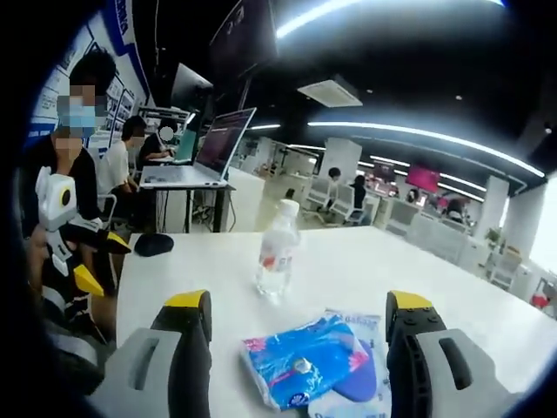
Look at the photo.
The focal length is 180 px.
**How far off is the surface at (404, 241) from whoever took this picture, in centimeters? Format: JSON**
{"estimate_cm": 91.6}

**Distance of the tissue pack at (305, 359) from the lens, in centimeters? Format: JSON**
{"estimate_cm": 14.7}

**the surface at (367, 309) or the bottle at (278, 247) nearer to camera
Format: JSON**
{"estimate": "bottle at (278, 247)"}

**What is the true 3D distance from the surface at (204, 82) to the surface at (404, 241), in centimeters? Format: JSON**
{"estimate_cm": 190.0}

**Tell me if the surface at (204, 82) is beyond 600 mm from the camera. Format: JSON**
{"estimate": true}

